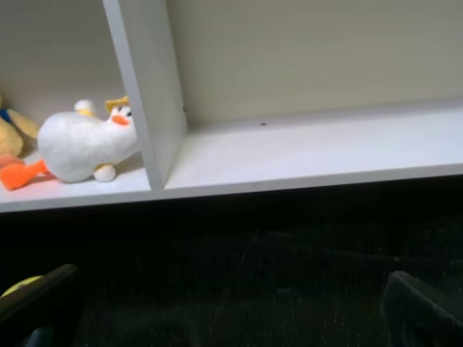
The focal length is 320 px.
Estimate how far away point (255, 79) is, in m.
0.44
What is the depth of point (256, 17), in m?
0.40
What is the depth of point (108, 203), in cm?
32.7
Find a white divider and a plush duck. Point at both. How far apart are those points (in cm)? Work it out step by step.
White divider: pixel (137, 17), depth ≈ 27.9 cm
Plush duck: pixel (86, 144), depth ≈ 31.9 cm
Offset in the image plane ≈ 12.6 cm
Depth offset = 31.9 - 27.9 = 4.0 cm
Distance = sqrt(offset in the image plane^2 + depth offset^2) = sqrt(12.6^2 + 4.0^2) = 13.2 cm
